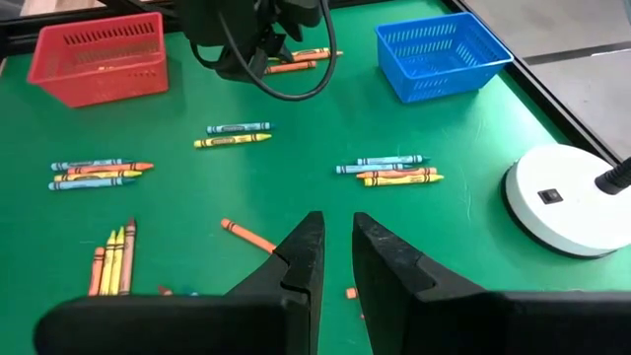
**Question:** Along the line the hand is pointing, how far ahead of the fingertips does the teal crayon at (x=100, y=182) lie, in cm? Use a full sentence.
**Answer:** Along where the gripper points, the separation between its tips and the teal crayon at (x=100, y=182) is 23.1 cm.

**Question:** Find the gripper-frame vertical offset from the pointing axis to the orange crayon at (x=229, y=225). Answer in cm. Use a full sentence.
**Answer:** In the gripper's own frame, the vertical correction needed to align with the orange crayon at (x=229, y=225) is 10.9 cm down.

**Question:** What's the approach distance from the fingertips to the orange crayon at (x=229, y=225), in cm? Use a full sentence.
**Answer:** Only counting the approach direction, the orange crayon at (x=229, y=225) is forward of the fingertip plane by 19.5 cm.

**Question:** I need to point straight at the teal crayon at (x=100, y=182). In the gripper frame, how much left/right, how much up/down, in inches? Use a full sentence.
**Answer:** To line the gripper up with the teal crayon at (x=100, y=182) in its own frame, it should move 9.7 in to the left and 3.0 in down.

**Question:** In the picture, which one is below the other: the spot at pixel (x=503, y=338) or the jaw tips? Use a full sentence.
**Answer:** In the picture, the spot at pixel (x=503, y=338) is below the jaw tips.

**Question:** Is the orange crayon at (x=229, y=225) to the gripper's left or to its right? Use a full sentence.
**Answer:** The lateral correction needed for the orange crayon at (x=229, y=225) is to the left.

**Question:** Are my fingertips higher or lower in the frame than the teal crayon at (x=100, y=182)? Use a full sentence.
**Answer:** In the frame, the fingertips appear lower than the teal crayon at (x=100, y=182).

